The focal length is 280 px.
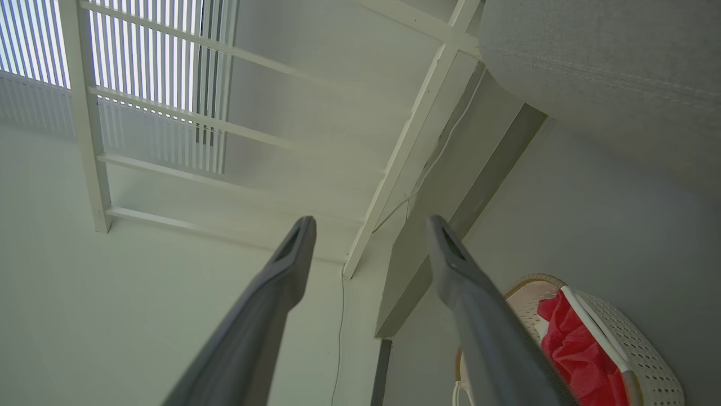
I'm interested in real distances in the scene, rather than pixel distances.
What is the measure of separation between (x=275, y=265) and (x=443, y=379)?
2.760 ft

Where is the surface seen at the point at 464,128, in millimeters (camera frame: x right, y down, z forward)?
(314, -221, 836)

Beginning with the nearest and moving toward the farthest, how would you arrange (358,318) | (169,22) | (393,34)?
(169,22) → (393,34) → (358,318)

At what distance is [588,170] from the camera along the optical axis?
0.495 metres

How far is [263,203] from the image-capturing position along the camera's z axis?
1.033m

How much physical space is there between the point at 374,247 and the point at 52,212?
3.628 ft

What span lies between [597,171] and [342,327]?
3.030 feet

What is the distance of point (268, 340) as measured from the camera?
2.65 inches

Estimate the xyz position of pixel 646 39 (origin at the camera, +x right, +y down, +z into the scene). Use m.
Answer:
(0.166, -0.094, 0.151)

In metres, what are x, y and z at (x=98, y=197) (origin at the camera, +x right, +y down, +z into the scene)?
(-0.809, -0.012, 0.821)

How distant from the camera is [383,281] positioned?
1.125 meters

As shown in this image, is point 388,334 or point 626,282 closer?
point 626,282

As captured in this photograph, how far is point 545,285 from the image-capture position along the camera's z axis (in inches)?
15.72

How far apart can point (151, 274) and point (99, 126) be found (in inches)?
18.95

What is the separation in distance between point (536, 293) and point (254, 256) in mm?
876

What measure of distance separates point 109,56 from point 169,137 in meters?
0.256

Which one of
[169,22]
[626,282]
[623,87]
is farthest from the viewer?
[169,22]

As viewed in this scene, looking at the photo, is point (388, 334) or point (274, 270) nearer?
point (274, 270)

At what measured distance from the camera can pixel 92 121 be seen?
71.4cm

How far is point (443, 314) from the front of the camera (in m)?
0.815

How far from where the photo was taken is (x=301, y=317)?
1011mm

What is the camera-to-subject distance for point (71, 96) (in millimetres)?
669
